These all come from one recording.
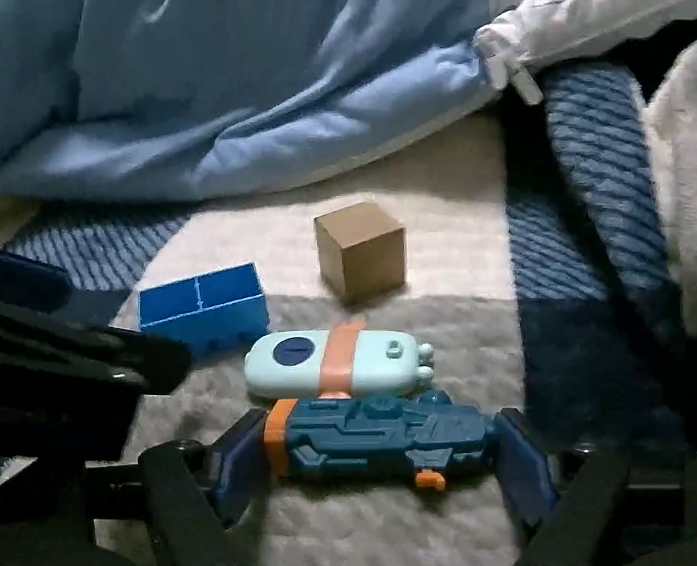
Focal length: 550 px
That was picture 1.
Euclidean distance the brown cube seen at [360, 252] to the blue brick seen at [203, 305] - 6.5cm.
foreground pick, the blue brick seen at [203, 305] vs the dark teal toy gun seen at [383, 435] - The dark teal toy gun.
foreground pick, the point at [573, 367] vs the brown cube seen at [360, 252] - The point at [573, 367].
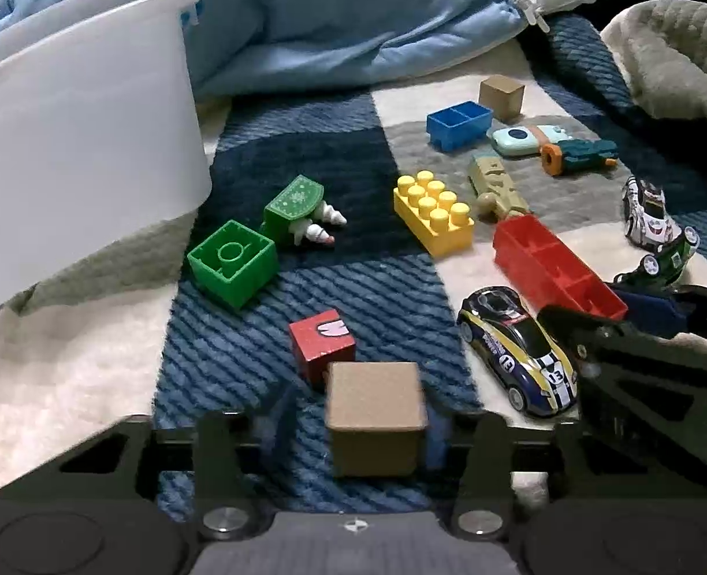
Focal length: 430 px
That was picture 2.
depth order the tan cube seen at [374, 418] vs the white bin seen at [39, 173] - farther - The white bin.
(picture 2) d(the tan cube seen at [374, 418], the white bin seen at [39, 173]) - 19.8cm.
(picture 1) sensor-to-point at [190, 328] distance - 19.6cm.
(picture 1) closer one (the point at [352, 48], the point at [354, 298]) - The point at [354, 298].
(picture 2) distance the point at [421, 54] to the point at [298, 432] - 34.6cm.
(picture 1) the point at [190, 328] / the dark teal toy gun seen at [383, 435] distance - 9.1cm.
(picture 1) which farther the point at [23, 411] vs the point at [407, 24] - The point at [407, 24].
